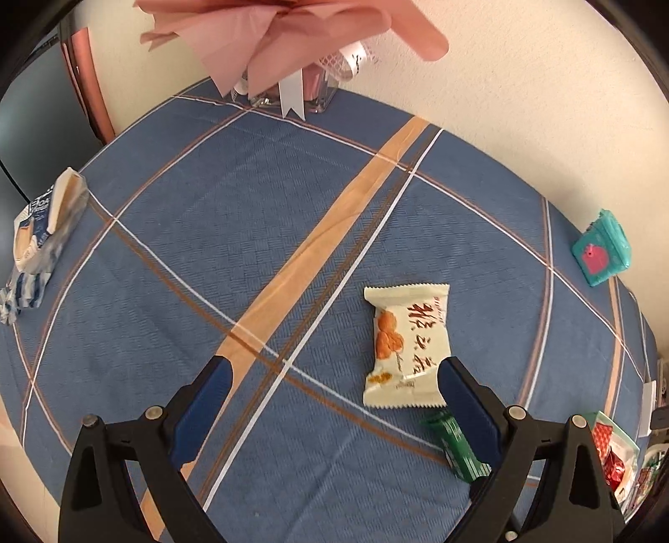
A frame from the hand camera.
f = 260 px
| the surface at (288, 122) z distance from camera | 0.266 m |
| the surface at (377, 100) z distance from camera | 0.319 m |
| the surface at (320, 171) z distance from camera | 0.233 m |
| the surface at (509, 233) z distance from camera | 0.232 m |
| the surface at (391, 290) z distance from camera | 0.179 m |
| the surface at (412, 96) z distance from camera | 0.291 m |
